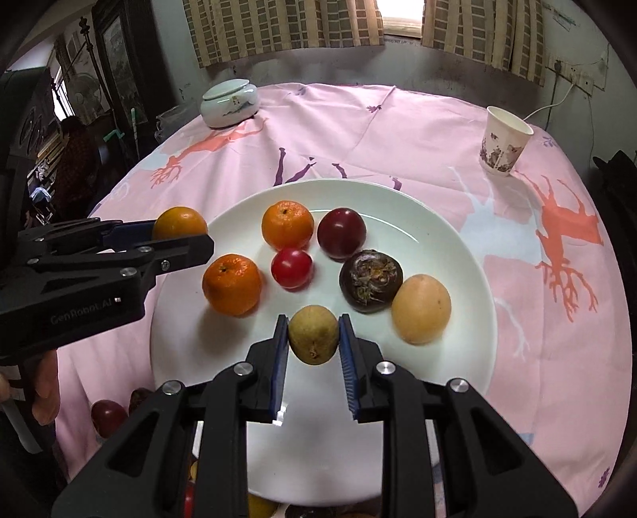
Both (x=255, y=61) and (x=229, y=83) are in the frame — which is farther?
(x=255, y=61)

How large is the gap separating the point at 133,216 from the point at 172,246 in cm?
28.9

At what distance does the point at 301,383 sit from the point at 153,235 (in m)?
0.138

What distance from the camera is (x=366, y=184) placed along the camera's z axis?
0.214 m

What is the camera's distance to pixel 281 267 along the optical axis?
180mm

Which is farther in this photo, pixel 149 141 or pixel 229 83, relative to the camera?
pixel 149 141

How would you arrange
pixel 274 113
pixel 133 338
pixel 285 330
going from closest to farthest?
pixel 285 330 → pixel 133 338 → pixel 274 113

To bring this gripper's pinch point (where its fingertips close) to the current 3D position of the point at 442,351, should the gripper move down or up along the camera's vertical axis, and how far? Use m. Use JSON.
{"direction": "down", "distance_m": 0.027}

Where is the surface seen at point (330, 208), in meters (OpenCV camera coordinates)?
(0.014, -0.049, 0.225)

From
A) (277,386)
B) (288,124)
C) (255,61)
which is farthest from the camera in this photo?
(255,61)

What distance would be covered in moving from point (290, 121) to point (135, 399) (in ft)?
1.505

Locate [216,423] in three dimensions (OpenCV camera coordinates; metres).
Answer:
(-0.026, 0.043, 0.050)

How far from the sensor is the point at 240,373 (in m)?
0.075

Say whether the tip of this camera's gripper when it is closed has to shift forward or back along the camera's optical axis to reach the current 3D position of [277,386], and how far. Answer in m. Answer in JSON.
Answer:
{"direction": "back", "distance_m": 0.054}

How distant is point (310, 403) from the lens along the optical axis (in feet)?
0.469

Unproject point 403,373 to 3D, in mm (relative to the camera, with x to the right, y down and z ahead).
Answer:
(30, 38, 73)

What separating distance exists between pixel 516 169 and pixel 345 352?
372mm

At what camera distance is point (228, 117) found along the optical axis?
0.417 meters

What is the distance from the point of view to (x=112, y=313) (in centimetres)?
6.1

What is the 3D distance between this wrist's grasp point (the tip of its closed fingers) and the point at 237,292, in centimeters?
6.7

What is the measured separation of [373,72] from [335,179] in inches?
35.83

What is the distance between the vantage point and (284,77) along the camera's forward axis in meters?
0.914

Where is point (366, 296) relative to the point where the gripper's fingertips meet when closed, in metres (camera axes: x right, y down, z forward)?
(0.033, -0.012, 0.031)

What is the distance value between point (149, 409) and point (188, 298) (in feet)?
0.493

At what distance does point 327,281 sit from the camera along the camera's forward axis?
0.194 metres

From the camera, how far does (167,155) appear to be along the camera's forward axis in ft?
1.339

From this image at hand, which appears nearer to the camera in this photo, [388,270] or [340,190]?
[388,270]
